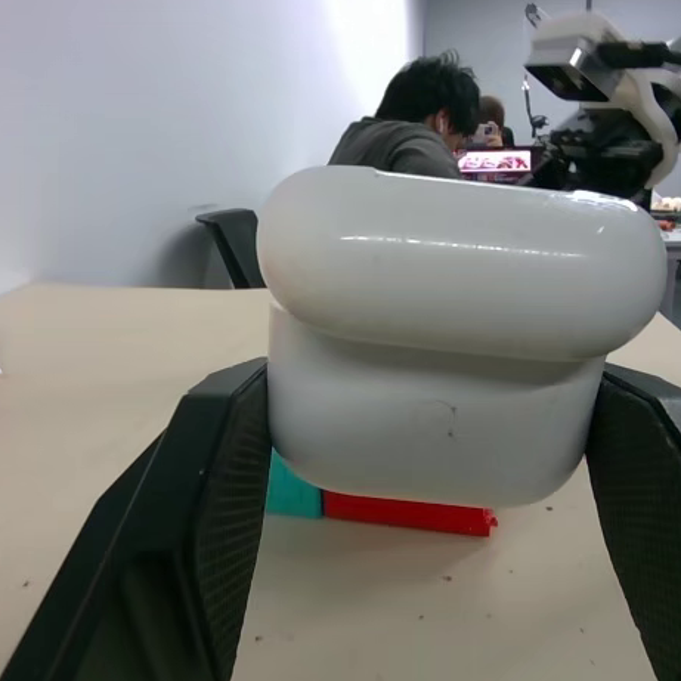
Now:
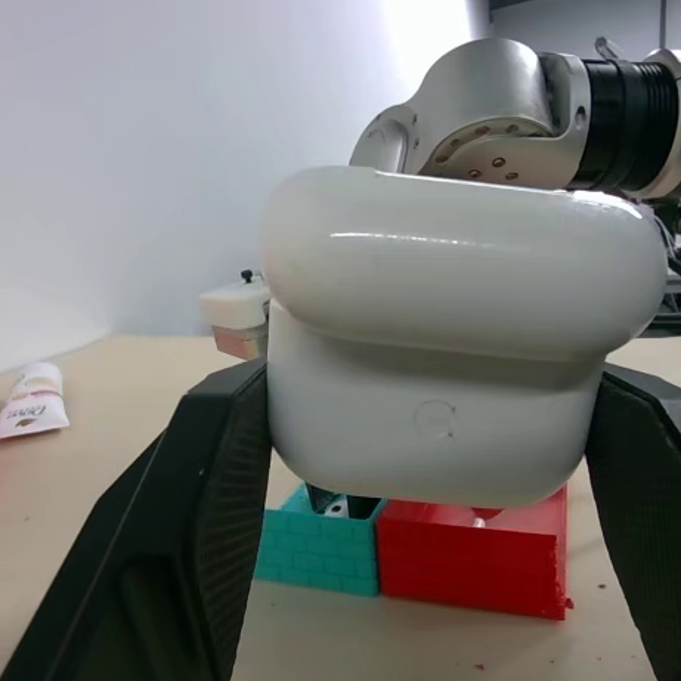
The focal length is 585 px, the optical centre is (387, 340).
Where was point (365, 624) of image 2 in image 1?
[313, 545]
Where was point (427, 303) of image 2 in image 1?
moved
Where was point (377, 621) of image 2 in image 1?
[324, 542]
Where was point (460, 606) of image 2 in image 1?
[397, 528]
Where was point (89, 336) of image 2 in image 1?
[10, 283]
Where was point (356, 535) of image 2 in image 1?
hidden
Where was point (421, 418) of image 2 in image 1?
moved
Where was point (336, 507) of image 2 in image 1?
hidden
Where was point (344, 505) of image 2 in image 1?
hidden
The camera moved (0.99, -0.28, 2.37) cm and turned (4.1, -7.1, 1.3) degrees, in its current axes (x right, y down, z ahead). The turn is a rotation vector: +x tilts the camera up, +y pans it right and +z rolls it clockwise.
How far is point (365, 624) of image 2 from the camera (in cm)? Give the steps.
Same point in image 1: (313, 545)
Lens distortion: small
With the camera's turn undone = (313, 545) rotated by (-4.1, 7.1, -1.3) degrees = (390, 592)
Parallax in y = 592 - 624 = -32 px
Pixels from centre = 592 - 340 = 252 px
Depth = (focal length × move down - pixels from centre × move ahead) / parallax = (585 × (-0.28) - 252 × 2.37) / (-32) = (-163.8 - 597.24) / (-32) = -761.04 / (-32) = 23.8 cm
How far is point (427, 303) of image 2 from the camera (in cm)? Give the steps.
Same point in image 1: it moved, so can't triangulate
Depth ≈ 7.4 cm
